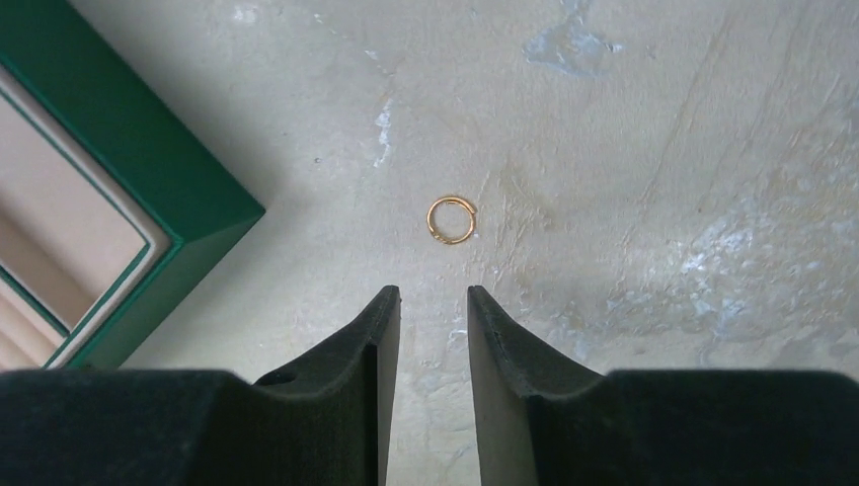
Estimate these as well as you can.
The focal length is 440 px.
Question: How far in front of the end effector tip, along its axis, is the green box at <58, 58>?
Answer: about 3 inches

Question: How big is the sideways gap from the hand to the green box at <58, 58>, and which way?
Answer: left: 6 inches

